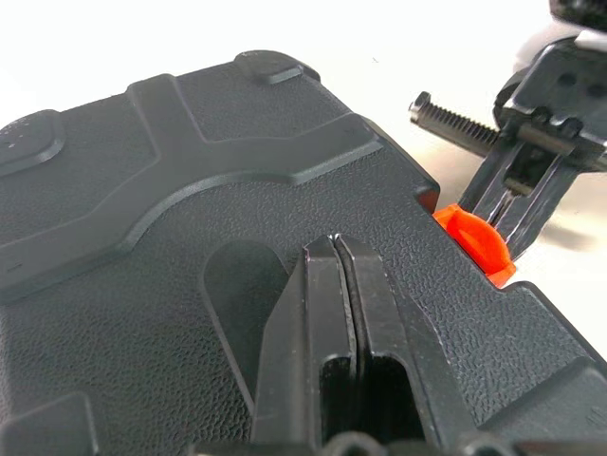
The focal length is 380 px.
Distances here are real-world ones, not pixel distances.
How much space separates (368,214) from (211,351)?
58 mm

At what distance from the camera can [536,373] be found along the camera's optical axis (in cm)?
8.5

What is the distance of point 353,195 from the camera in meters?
0.12

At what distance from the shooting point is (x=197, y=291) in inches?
3.83

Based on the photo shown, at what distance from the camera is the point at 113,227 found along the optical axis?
0.356 feet

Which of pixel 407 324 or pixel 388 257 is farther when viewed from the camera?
pixel 388 257

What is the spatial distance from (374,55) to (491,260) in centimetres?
19.3

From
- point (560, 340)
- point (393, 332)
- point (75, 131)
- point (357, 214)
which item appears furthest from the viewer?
point (75, 131)

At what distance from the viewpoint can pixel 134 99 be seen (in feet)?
0.49

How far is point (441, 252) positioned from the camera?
0.339 ft

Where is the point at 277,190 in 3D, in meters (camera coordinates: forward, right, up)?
(0.119, -0.008, 0.013)

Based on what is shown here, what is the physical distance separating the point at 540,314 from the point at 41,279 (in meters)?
0.13

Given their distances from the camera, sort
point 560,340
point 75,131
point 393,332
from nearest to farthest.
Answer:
point 393,332 < point 560,340 < point 75,131

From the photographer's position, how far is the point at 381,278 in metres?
0.08

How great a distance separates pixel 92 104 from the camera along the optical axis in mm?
151

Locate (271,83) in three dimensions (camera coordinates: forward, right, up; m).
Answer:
(0.153, -0.013, 0.060)

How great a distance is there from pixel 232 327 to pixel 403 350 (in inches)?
1.77

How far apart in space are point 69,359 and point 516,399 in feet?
0.34

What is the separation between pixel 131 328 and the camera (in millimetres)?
92

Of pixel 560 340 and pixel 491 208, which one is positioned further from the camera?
pixel 491 208

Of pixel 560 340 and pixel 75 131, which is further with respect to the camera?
pixel 75 131

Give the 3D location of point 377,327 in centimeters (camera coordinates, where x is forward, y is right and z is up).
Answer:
(6.2, 1.2, -1.6)

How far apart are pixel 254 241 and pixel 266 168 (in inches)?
1.16
